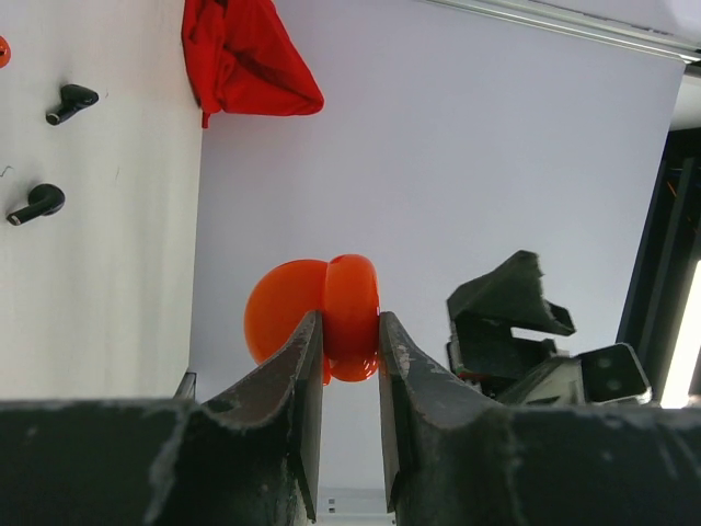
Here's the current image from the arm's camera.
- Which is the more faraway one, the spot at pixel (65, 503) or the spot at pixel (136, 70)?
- The spot at pixel (136, 70)
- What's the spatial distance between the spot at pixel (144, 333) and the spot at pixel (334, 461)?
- Around 0.600 m
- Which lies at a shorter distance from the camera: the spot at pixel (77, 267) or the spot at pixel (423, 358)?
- The spot at pixel (423, 358)
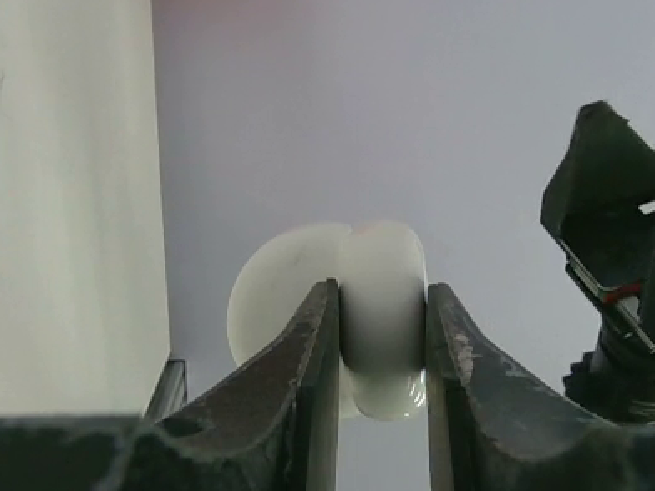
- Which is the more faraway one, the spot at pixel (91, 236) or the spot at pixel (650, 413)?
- The spot at pixel (91, 236)
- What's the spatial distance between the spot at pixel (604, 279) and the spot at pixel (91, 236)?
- Around 0.337 m
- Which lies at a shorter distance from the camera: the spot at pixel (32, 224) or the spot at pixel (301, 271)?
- The spot at pixel (301, 271)
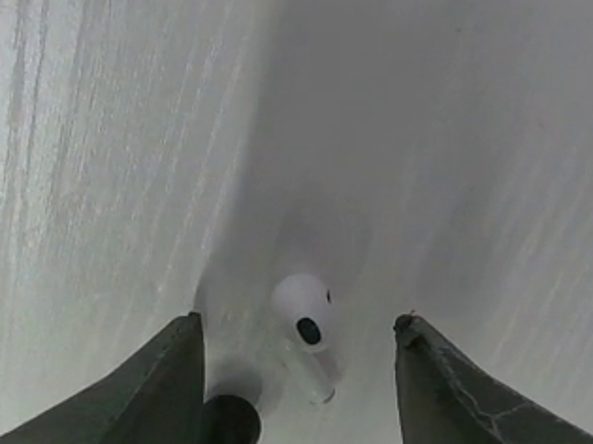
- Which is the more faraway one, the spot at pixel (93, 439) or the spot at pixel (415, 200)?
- The spot at pixel (415, 200)
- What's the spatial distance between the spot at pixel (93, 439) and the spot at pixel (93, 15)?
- Around 0.076 m
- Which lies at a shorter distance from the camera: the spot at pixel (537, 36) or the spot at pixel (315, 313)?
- The spot at pixel (537, 36)
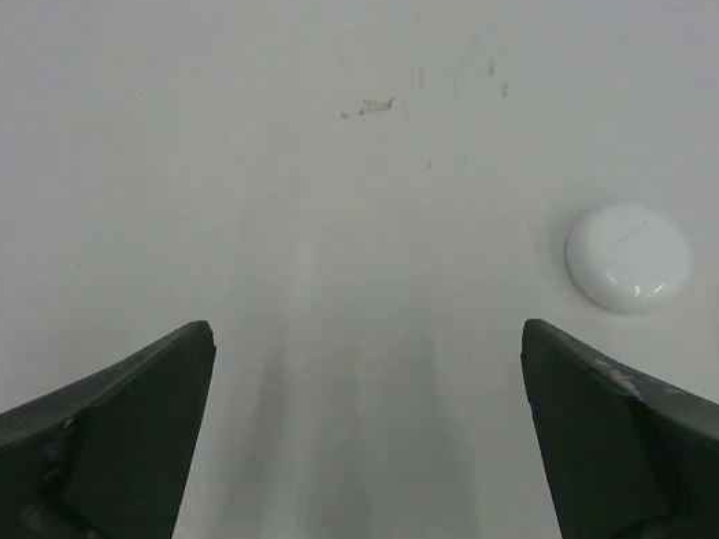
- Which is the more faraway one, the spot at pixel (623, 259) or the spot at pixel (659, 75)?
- The spot at pixel (659, 75)
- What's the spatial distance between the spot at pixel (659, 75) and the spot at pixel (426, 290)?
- Around 0.179 m
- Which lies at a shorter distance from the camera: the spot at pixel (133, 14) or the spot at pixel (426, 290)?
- The spot at pixel (426, 290)
